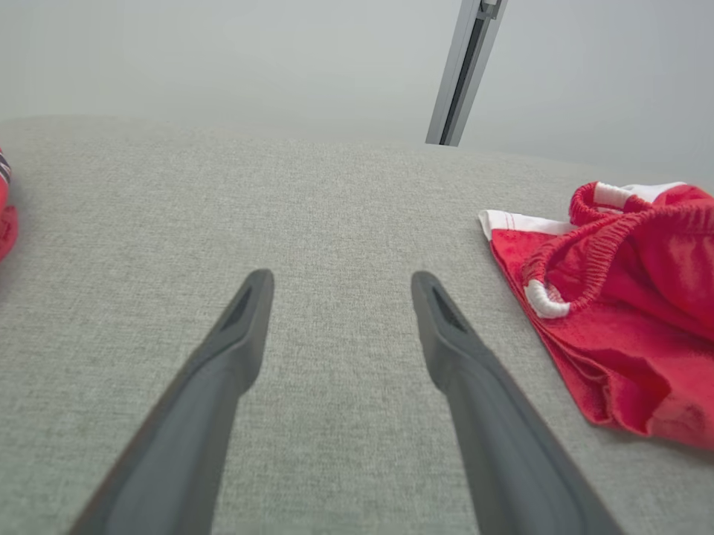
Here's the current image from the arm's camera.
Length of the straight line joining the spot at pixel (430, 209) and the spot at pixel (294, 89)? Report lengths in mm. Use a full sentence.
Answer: The spot at pixel (430, 209) and the spot at pixel (294, 89) are 467mm apart.
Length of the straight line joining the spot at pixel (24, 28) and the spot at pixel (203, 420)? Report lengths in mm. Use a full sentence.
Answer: The spot at pixel (24, 28) and the spot at pixel (203, 420) are 798mm apart.
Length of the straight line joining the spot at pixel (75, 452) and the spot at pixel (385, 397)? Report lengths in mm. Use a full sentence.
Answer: The spot at pixel (75, 452) and the spot at pixel (385, 397) are 120mm apart.
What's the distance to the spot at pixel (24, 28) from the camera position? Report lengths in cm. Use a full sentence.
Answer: The range from the camera to the spot at pixel (24, 28) is 53.5cm.
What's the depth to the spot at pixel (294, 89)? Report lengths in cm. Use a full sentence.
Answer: Looking through the camera, the spot at pixel (294, 89) is about 61.9cm away.
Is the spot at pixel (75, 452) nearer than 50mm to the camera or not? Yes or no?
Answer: no
